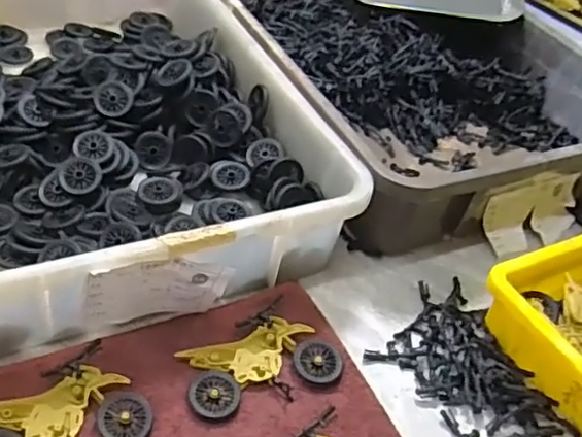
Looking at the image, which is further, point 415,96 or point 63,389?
point 415,96

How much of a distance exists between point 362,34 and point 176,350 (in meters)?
0.47

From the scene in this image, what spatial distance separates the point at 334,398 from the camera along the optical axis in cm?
47.4

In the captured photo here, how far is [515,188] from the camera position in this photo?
23.91 inches

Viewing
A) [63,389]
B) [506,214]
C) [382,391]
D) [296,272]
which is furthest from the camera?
[506,214]

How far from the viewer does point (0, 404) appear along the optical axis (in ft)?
1.37

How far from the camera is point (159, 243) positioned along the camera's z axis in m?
0.43

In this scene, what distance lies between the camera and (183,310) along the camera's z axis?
500 mm

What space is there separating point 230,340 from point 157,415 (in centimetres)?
8.1

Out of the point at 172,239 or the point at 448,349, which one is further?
the point at 448,349

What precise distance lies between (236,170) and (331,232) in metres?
0.13

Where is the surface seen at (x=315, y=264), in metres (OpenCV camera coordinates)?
(0.021, 0.040, 0.560)

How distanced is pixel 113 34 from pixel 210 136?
28.2cm

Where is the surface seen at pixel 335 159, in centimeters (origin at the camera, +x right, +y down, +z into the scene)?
(3.7, -5.1, 55.6)

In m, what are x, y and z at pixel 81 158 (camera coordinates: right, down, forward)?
(-0.190, -0.055, 0.568)

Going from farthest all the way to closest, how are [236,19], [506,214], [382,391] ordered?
[236,19] → [506,214] → [382,391]

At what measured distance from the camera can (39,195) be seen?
0.56m

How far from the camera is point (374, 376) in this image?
1.657 feet

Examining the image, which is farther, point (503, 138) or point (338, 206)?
point (503, 138)

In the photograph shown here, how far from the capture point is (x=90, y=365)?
0.45 metres

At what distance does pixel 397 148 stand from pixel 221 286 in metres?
0.33

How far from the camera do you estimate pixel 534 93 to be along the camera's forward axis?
791 millimetres

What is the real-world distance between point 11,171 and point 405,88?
1.450 ft
